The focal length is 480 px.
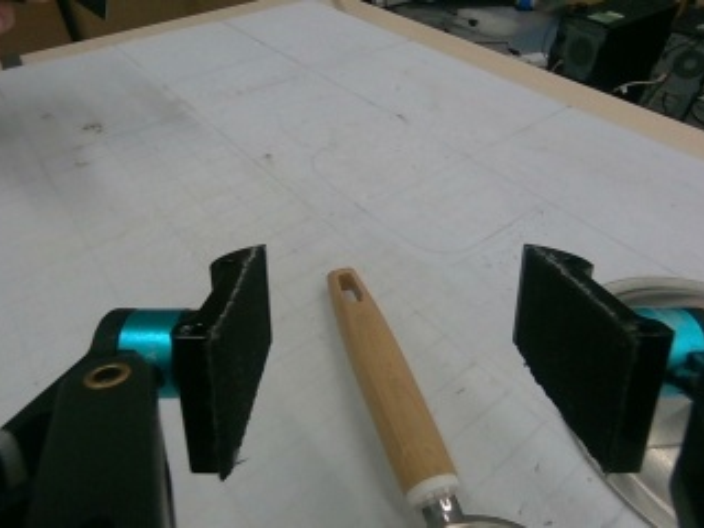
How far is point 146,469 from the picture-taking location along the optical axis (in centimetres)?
5.1

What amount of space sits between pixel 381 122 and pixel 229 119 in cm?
12.6

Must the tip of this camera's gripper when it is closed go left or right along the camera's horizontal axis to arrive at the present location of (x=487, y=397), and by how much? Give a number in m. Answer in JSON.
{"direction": "right", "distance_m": 0.053}

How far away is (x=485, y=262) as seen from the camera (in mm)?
273

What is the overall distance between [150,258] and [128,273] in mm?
15

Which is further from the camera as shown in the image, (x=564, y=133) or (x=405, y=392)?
(x=564, y=133)

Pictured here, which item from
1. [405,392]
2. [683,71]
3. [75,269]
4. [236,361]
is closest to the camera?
[236,361]

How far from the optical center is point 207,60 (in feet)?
1.59

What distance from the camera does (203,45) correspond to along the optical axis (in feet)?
1.69

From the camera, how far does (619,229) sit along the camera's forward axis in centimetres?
29.3

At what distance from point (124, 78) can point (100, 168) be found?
0.16 m

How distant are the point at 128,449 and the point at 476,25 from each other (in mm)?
2614

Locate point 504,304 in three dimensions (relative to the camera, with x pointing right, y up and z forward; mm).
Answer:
(80, -21, 251)

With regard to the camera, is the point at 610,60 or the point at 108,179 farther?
the point at 610,60

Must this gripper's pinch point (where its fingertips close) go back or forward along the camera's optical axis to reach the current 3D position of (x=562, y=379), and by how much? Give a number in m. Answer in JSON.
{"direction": "back", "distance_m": 0.027}

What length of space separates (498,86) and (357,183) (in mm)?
198

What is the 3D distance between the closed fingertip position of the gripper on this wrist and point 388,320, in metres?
0.13

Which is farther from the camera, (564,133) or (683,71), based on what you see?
(683,71)

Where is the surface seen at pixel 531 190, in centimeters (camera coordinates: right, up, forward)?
(12.0, 5.0, 32.2)

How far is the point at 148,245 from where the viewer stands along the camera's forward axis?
0.28 metres

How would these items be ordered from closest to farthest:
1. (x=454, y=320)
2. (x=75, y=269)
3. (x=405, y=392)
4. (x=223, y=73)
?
1. (x=405, y=392)
2. (x=454, y=320)
3. (x=75, y=269)
4. (x=223, y=73)

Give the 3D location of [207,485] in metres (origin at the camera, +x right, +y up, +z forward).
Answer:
(-0.056, -0.086, 0.185)

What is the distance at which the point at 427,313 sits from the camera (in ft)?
0.81

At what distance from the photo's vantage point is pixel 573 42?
144.4 cm

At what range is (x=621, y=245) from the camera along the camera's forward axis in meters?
0.28

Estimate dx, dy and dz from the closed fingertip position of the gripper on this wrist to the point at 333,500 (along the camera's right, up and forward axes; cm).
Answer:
(-1.4, -8.4, 6.9)

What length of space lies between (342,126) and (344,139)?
2.1 centimetres
